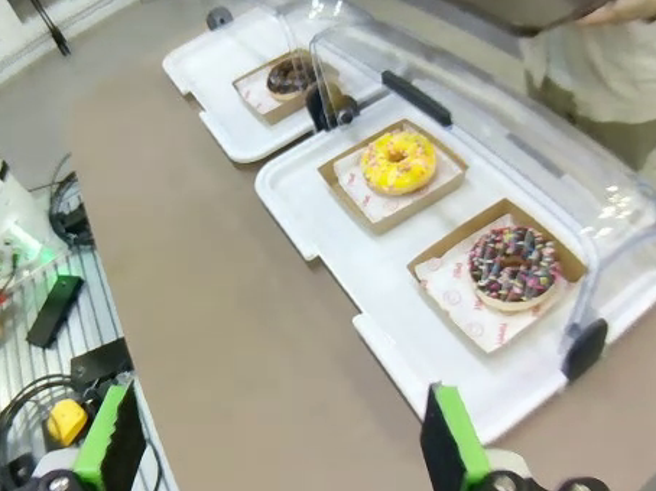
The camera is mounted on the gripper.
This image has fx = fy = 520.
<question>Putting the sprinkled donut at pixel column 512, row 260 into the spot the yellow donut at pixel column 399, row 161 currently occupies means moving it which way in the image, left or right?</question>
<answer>left</answer>
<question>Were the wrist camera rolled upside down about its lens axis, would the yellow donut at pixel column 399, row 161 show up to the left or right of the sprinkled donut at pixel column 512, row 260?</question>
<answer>right</answer>
